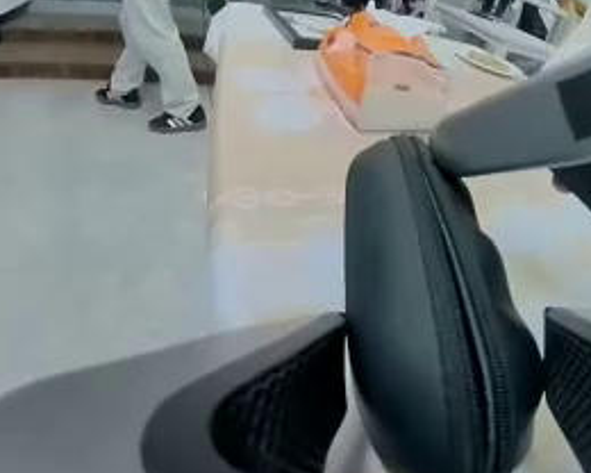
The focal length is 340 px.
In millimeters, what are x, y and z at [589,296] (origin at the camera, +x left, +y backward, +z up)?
(-179, -168, -51)

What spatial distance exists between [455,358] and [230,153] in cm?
20.2

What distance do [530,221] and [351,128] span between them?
0.171 m

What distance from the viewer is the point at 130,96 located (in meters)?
1.763

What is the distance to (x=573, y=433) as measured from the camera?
0.256 feet

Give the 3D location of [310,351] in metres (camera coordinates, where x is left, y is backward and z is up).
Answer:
(-0.003, -0.100, -0.032)

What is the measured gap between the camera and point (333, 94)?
32.4cm

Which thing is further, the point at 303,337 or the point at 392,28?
the point at 392,28

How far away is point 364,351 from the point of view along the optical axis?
10.9cm

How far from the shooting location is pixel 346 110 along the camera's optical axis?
0.956 ft

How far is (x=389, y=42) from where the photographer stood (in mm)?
265

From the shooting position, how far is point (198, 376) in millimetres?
85

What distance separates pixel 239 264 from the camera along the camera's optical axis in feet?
0.598

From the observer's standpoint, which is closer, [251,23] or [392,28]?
[392,28]

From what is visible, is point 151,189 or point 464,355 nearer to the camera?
point 464,355

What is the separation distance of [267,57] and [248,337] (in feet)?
1.218

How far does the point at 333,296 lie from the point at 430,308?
0.256ft
